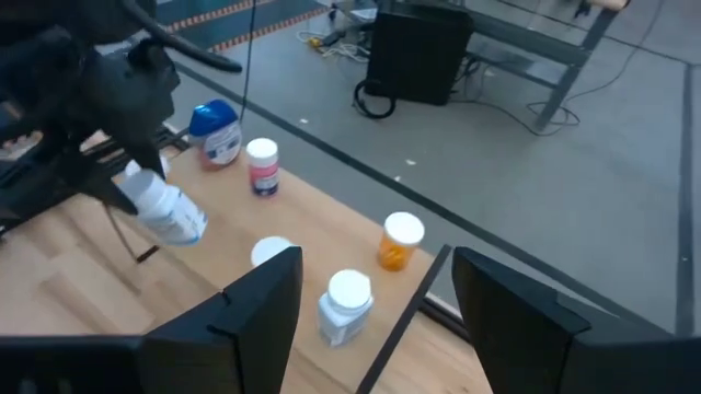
- the white cap at <405, 230> width, estimated (meters): 0.05
- direct distance the white cap at <405, 230>–the white bottle at <346, 300> (meters): 0.12
- closer: the white cap at <405, 230> or the white bottle at <346, 300>: white bottle
